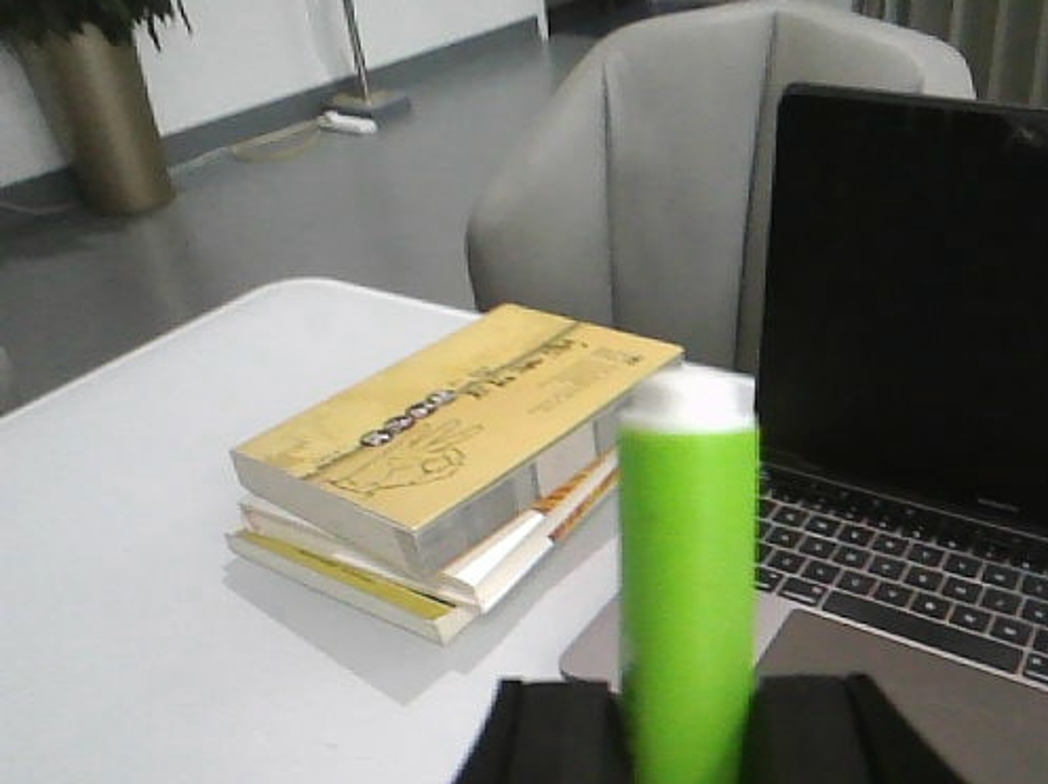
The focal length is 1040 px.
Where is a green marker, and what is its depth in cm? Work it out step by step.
Pixel: (686, 433)
Opposite edges: (623, 687), (751, 687)
Apparent size = 751 − 623 = 128 px
Actual size ≈ 1.3 cm
Distance from the camera = focal length × actual size ÷ apparent size = 1040 × 1.3 ÷ 128 = 10.6 cm
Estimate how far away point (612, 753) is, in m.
0.101
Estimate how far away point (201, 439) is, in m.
0.681
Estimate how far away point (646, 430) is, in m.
0.098
